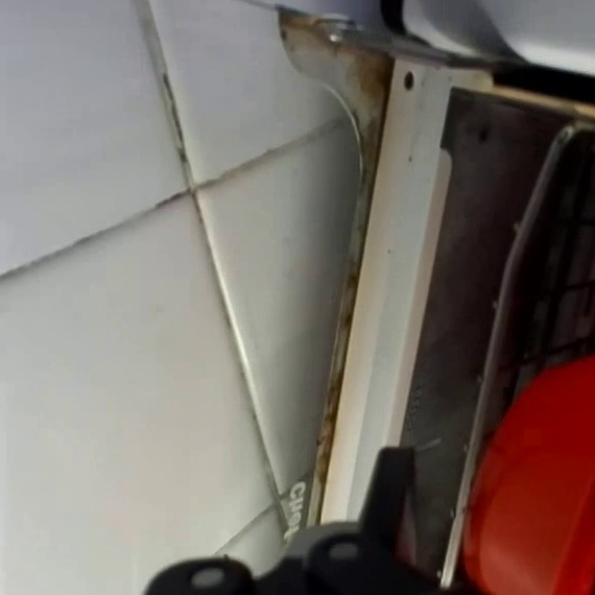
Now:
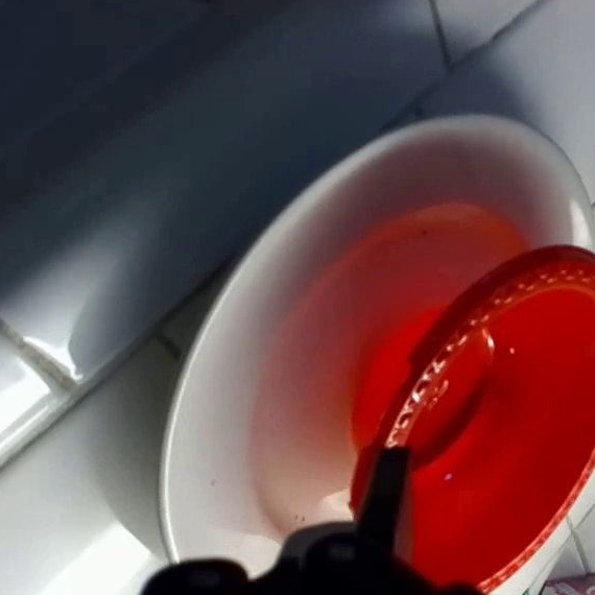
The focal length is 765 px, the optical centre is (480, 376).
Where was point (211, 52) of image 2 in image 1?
out of view
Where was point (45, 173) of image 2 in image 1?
out of view
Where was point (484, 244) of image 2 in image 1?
out of view
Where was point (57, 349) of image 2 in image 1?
out of view
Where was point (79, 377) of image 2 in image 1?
out of view
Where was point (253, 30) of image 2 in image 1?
out of view
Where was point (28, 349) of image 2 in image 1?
out of view
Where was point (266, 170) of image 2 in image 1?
out of view
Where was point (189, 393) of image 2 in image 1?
out of view
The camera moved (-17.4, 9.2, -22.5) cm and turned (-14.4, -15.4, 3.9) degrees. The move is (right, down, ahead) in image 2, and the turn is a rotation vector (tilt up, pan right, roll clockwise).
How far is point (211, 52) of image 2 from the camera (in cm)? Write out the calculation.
In image 1: out of view, so can't triangulate
Depth by eye ≈ 19.9 cm
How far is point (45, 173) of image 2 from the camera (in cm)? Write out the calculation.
In image 1: out of view, so can't triangulate
Depth by eye ≈ 18.2 cm
